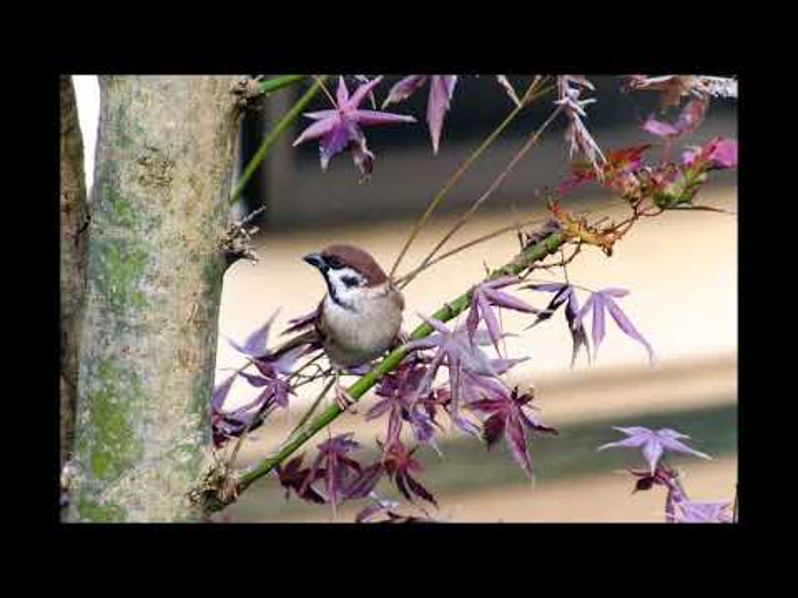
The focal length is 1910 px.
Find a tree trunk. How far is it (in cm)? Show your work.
Location: (153, 296)
Edges: (130, 519), (173, 77)
Size in the image = √((173 - 130)² + (519 - 77)²) = 444 px
True size ≈ 24.9 cm
Depth = focal length · true size / size in the image = 1910 · 24.9 / 444 = 107.1 cm
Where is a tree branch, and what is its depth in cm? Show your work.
Location: (70, 258)
Edges: (64, 460), (70, 78)
Size in the image = √((70 - 64)² + (460 - 78)²) = 382 px
True size ≈ 23.3 cm
Depth = focal length · true size / size in the image = 1910 · 23.3 / 382 = 116.5 cm
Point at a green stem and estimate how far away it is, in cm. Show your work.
Location: (396, 357)
Edges: (210, 507), (559, 231)
Size in the image = √((559 - 210)² + (507 - 231)²) = 445 px
True size ≈ 25.2 cm
Depth = focal length · true size / size in the image = 1910 · 25.2 / 445 = 108.2 cm
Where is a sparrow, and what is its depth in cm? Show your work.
Location: (351, 309)
Edges: (338, 392), (356, 248)
Size in the image = √((356 - 338)² + (392 - 248)²) = 145 px
True size ≈ 9.4 cm
Depth = focal length · true size / size in the image = 1910 · 9.4 / 145 = 123.8 cm
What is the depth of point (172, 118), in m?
1.061
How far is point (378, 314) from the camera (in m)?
1.233
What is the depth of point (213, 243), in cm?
107.7
